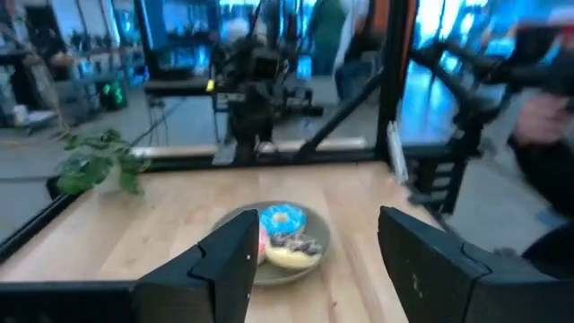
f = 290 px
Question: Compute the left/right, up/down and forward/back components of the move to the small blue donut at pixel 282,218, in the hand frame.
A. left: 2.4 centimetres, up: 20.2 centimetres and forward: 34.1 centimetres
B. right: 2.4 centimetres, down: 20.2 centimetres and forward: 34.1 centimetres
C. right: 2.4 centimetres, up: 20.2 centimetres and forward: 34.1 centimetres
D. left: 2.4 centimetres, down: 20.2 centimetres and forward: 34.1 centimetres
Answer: D. left: 2.4 centimetres, down: 20.2 centimetres and forward: 34.1 centimetres

